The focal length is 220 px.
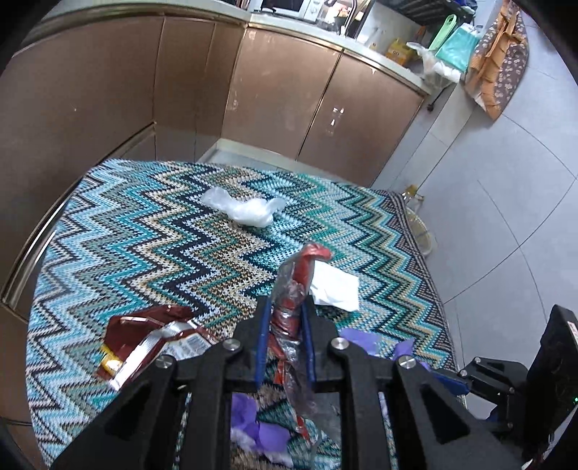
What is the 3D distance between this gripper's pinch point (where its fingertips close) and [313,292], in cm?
10.5

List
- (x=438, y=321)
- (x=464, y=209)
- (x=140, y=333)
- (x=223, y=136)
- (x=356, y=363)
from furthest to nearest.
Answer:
(x=223, y=136)
(x=464, y=209)
(x=438, y=321)
(x=140, y=333)
(x=356, y=363)

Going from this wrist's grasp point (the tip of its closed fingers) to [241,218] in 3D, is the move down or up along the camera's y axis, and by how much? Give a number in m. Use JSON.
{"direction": "up", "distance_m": 0.064}

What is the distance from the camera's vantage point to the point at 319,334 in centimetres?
8.6

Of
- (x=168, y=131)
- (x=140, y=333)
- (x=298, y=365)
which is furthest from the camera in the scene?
(x=168, y=131)

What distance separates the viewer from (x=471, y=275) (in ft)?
1.729

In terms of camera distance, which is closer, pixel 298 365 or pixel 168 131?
pixel 298 365

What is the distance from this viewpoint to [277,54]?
0.718 meters

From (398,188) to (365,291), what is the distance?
34.81 inches

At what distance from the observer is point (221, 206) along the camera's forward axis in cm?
25.8

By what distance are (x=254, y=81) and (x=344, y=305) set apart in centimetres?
104.7

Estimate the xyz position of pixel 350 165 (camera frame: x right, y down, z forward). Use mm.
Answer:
(351, -422, 1119)

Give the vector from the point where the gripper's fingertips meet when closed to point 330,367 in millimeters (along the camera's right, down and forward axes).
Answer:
(16, 10, -61)

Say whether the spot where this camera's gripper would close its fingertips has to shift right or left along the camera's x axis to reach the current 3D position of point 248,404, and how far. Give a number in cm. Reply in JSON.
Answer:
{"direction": "left", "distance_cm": 2.9}

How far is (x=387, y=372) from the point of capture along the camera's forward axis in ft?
0.213

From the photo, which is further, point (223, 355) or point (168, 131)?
point (168, 131)

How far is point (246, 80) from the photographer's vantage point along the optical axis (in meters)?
0.830

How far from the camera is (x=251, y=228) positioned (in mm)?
276

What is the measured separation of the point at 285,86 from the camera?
0.838m

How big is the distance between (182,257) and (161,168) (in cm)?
16.5

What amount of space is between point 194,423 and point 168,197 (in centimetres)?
28.0

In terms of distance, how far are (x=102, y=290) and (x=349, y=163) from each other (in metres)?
1.184

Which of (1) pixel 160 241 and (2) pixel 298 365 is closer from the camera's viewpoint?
(2) pixel 298 365

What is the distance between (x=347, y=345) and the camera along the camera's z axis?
0.076 meters

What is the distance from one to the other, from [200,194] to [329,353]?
0.887ft

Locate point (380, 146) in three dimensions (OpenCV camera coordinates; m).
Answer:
(0.486, -0.501, 0.992)

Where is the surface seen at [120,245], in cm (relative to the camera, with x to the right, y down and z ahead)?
(-18.9, 0.2, 20.2)
